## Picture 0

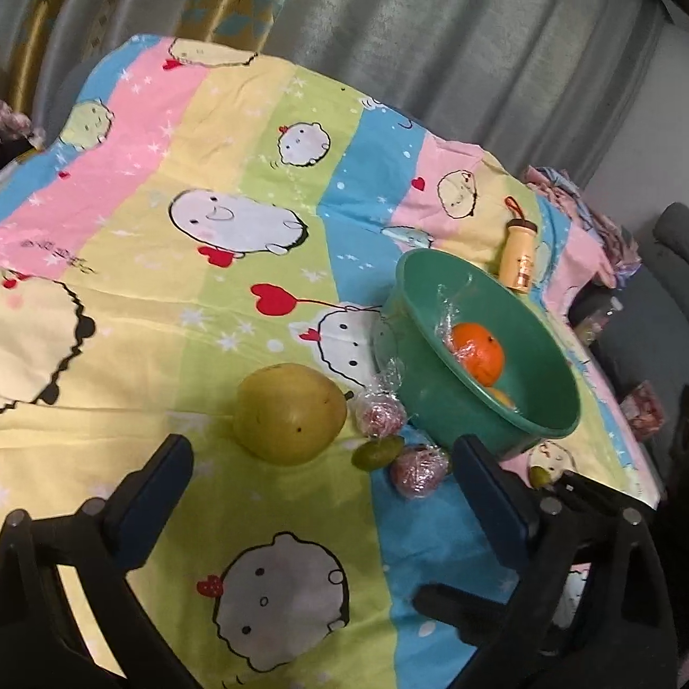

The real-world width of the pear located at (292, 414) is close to 6 cm.
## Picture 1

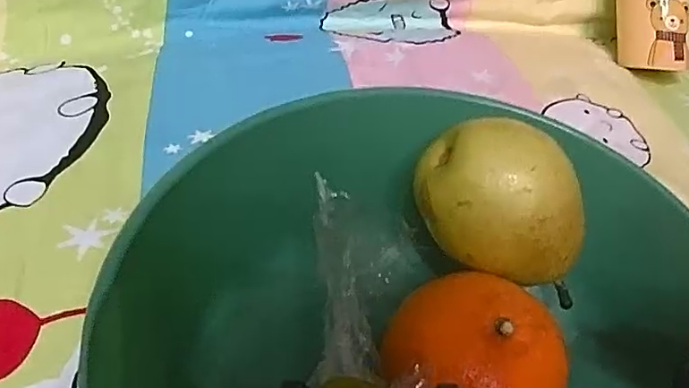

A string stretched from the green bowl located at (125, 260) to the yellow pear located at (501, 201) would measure 11 cm.
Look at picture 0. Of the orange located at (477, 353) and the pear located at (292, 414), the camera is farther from the orange.
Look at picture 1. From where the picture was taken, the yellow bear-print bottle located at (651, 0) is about 36 cm away.
